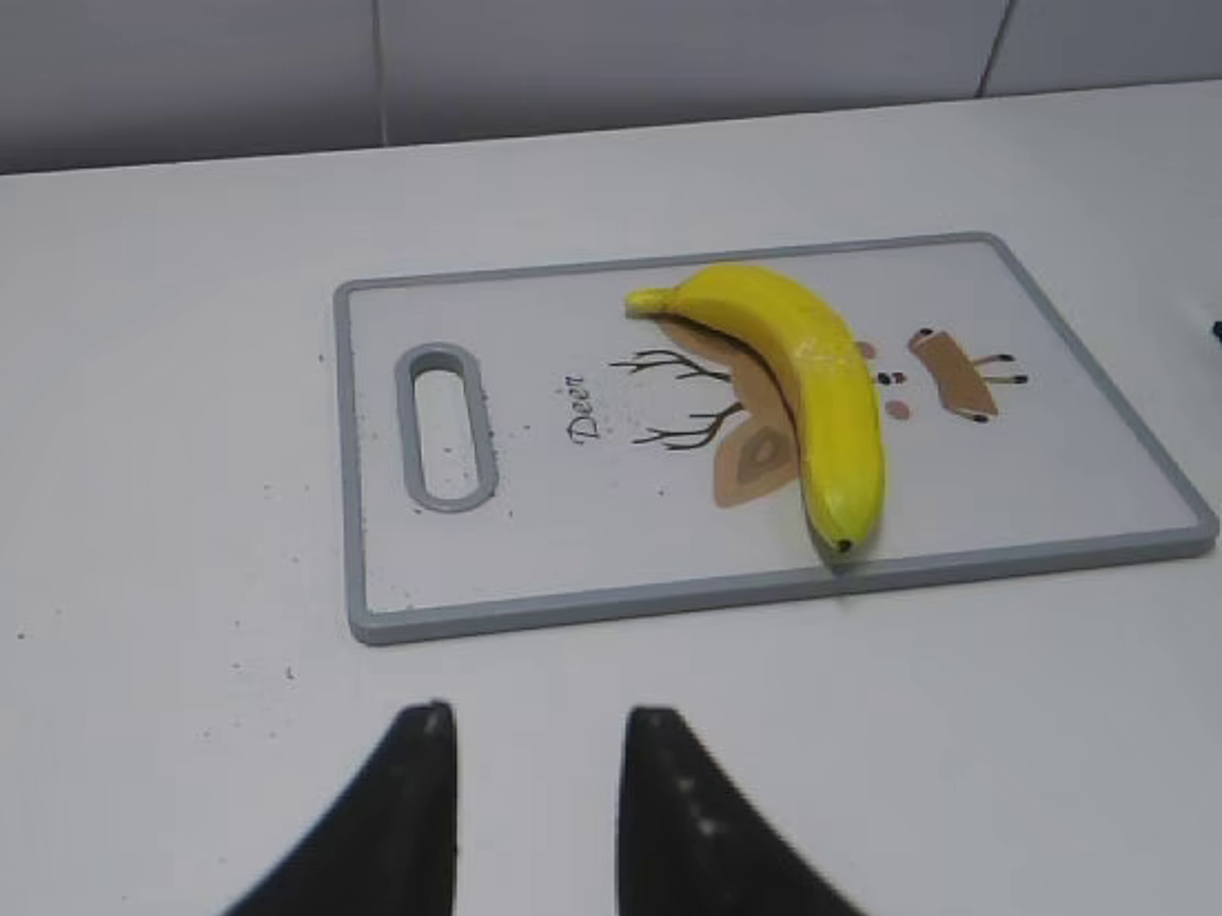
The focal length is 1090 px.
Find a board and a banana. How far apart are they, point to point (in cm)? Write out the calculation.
Board: pixel (564, 460), depth ~ 48.1 cm
Banana: pixel (757, 304), depth ~ 51.2 cm
Difference in the image plane ~ 11.8 cm
Depth difference = 51.2 - 48.1 = 3.1 cm
Straight-line distance = sqrt(difference in the image plane**2 + depth difference**2) = sqrt(11.8**2 + 3.1**2) = 12.2 cm
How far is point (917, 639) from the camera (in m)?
0.427
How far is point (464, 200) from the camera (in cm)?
62.9
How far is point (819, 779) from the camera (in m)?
0.385
